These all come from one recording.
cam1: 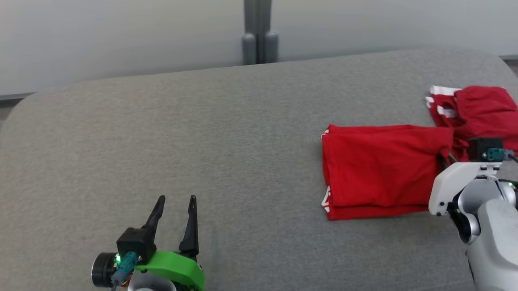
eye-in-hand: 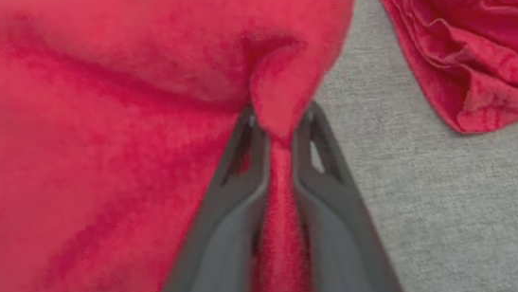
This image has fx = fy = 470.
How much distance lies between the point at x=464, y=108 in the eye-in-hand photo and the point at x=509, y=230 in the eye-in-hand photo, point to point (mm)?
48 mm.
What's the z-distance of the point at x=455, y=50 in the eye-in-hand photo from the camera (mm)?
186 mm.
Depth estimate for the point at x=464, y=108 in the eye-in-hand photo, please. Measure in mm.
184 mm.
